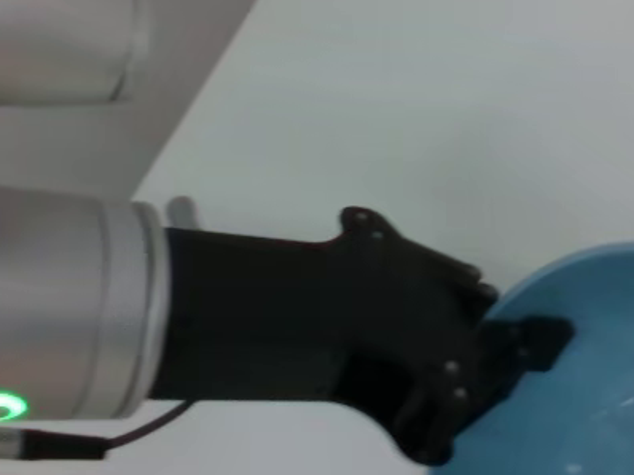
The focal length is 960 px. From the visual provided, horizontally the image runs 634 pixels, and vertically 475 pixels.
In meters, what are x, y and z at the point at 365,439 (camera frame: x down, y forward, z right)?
(0.097, 0.466, 0.023)

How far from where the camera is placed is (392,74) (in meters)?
0.598

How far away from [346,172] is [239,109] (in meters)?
0.148

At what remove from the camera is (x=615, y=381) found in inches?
13.98

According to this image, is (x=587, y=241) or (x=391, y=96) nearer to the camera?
(x=587, y=241)

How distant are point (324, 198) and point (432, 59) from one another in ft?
0.351

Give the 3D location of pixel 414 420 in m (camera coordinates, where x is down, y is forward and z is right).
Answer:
(0.059, 0.313, 0.032)

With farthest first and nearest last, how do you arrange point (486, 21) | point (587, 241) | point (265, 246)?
point (486, 21) > point (587, 241) > point (265, 246)

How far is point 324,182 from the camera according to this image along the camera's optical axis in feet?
1.935

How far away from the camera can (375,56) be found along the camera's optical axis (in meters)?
0.620

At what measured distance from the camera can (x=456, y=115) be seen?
0.540m

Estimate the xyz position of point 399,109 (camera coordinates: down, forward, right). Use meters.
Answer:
(-0.077, 0.577, 0.049)

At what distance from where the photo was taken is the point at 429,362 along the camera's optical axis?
30.6 centimetres

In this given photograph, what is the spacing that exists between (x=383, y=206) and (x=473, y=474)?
0.210 meters

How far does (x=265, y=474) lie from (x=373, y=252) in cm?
22.3

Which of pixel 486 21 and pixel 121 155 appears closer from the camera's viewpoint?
pixel 486 21

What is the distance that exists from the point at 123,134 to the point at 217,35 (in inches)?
5.75

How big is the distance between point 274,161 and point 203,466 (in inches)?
8.06

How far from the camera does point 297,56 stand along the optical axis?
0.680 metres

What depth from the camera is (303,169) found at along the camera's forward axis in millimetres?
610

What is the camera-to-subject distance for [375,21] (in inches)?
25.18

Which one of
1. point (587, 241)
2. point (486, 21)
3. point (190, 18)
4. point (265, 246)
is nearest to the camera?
point (265, 246)

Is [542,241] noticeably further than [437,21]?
No
